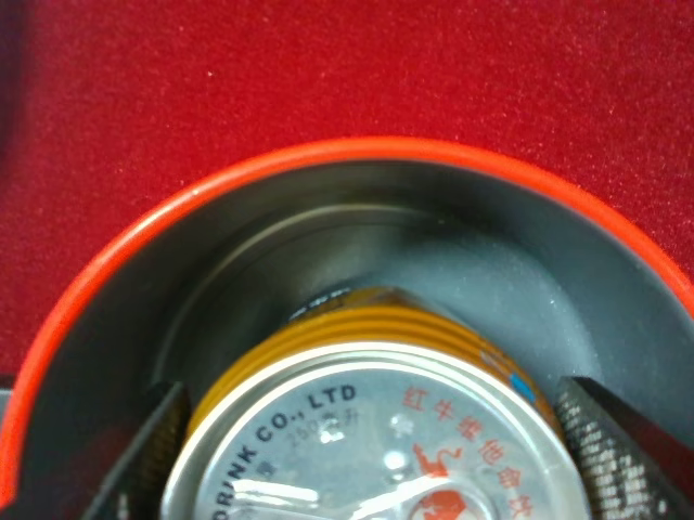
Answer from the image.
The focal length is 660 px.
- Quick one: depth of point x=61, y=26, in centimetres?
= 19.0
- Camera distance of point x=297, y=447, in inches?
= 3.9
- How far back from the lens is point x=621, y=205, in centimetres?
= 19.4
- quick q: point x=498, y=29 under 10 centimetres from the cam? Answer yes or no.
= no
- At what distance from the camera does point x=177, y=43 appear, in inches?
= 7.5
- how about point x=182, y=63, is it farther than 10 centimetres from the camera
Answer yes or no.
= yes
